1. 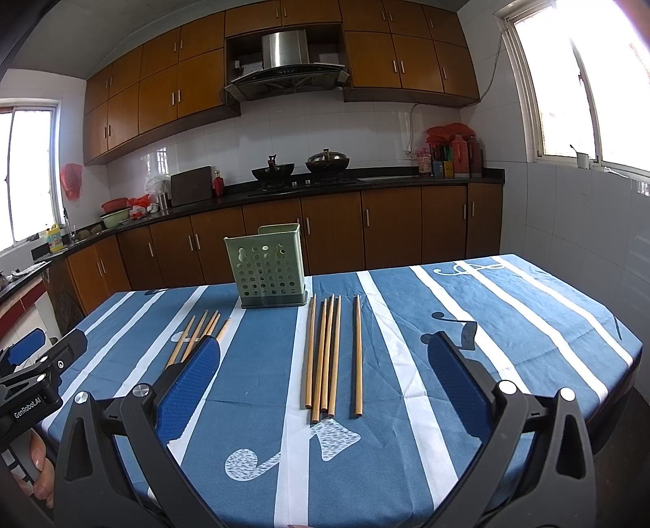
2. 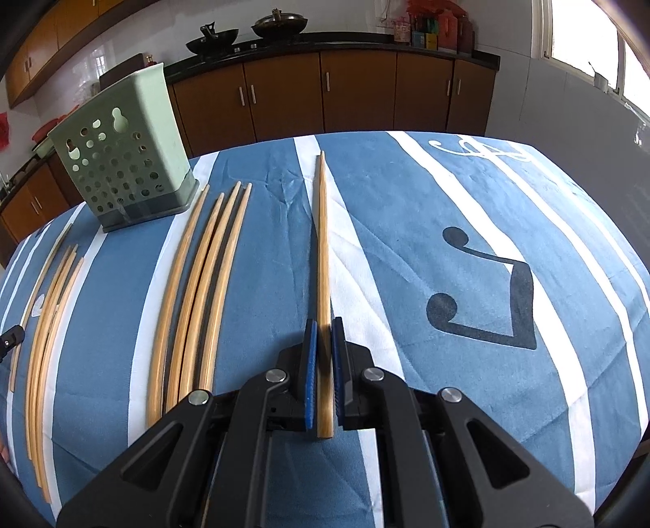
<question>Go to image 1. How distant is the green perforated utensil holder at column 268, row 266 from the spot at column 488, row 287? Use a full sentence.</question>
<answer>The distance from the spot at column 488, row 287 to the green perforated utensil holder at column 268, row 266 is 0.444 m.</answer>
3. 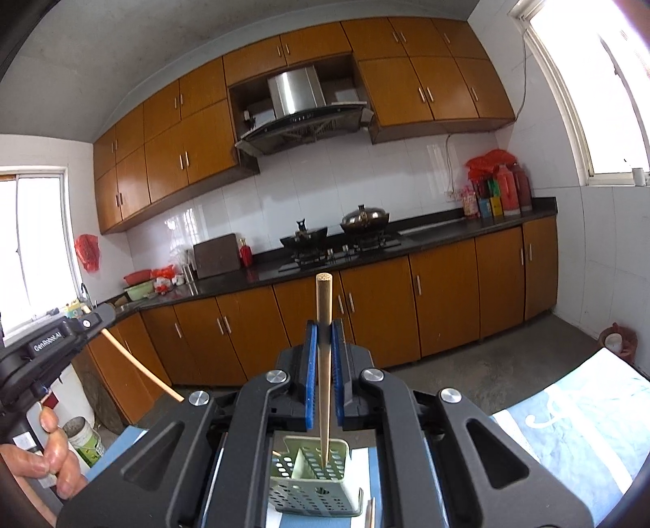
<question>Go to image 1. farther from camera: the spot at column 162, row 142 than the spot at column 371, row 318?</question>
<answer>yes</answer>
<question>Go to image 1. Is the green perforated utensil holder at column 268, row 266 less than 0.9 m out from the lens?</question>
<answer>yes</answer>
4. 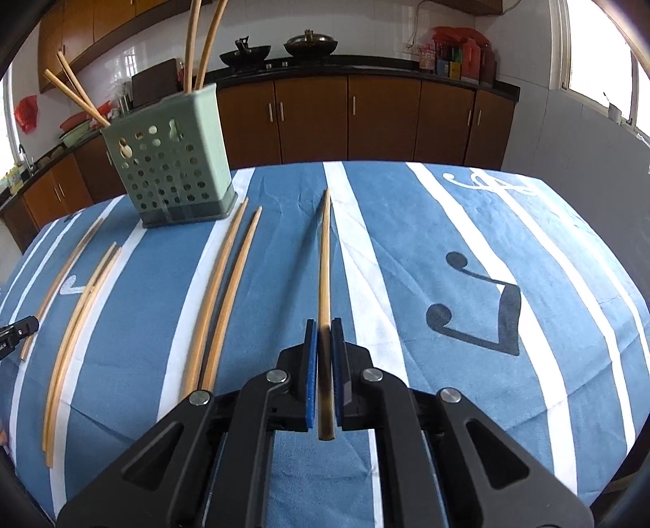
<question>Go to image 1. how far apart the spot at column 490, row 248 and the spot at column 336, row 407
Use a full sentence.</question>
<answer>The straight-line distance between the spot at column 490, row 248 and the spot at column 336, row 407 is 1.975 m.</answer>
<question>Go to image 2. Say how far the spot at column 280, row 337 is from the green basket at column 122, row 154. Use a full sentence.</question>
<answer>The 3D distance between the spot at column 280, row 337 and the green basket at column 122, row 154 comes to 0.205 m.</answer>
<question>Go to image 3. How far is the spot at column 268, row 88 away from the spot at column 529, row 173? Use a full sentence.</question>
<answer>The distance separating the spot at column 268, row 88 and the spot at column 529, row 173 is roughly 2.059 m.</answer>
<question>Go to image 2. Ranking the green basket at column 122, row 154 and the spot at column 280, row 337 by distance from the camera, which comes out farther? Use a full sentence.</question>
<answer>Between the green basket at column 122, row 154 and the spot at column 280, row 337, the one lying at greater depth is the green basket at column 122, row 154.</answer>
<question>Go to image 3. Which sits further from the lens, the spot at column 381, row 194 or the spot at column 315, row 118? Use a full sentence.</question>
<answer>Between the spot at column 315, row 118 and the spot at column 381, row 194, the one lying at greater depth is the spot at column 381, row 194.</answer>
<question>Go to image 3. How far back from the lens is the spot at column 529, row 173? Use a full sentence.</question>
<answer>The camera sees the spot at column 529, row 173 at a depth of 1.311 m.</answer>
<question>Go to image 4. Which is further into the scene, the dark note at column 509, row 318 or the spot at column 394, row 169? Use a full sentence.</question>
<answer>Between the dark note at column 509, row 318 and the spot at column 394, row 169, the more distant from the lens is the spot at column 394, row 169.</answer>
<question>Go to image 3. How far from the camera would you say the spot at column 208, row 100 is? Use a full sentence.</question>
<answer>The spot at column 208, row 100 sits 1.366 m from the camera.</answer>
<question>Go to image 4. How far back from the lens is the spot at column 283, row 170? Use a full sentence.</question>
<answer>The spot at column 283, row 170 is at a depth of 0.340 m.</answer>
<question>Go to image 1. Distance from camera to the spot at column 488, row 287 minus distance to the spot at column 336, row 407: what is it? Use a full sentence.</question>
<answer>The camera's distance to the spot at column 488, row 287 is greater than its distance to the spot at column 336, row 407 by 0.201 m.</answer>
